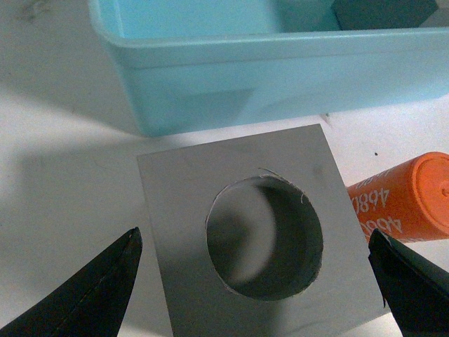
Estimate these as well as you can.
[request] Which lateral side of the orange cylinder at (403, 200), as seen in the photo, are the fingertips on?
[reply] left
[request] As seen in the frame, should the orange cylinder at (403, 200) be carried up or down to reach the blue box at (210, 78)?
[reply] up
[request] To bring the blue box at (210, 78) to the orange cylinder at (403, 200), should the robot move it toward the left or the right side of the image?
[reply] right
